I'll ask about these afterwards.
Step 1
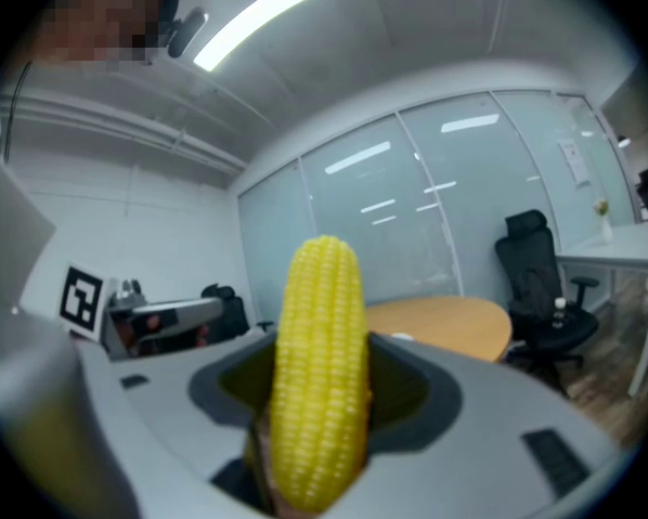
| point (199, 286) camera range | 1.6 meters |
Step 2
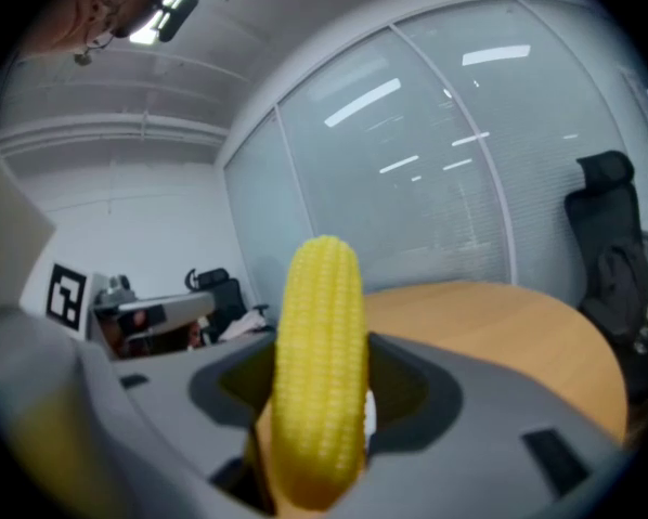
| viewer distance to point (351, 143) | 0.8 meters |
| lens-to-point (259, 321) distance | 1.5 meters |
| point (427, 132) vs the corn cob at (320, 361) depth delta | 0.5 meters |
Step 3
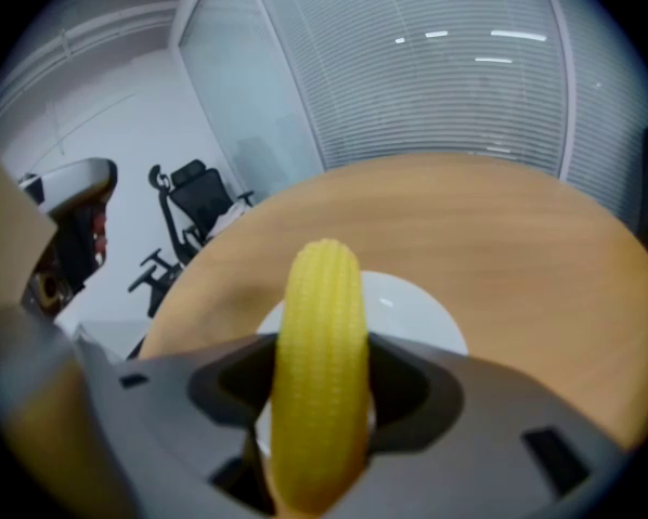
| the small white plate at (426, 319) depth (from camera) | 0.1 meters |
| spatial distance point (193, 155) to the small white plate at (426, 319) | 2.0 meters |
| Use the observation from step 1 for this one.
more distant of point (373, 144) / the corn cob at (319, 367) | point (373, 144) |
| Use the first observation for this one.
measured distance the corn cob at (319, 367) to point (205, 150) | 2.4 meters |
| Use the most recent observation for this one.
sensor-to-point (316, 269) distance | 0.1 meters |
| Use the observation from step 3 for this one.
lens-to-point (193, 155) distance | 1.2 meters |
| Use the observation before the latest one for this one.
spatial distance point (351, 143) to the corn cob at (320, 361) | 1.1 meters |
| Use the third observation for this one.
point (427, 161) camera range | 0.4 meters |
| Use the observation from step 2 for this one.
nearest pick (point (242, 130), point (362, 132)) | point (362, 132) |
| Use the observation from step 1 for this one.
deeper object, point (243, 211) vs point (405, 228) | point (243, 211) |
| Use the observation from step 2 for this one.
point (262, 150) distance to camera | 1.2 meters |
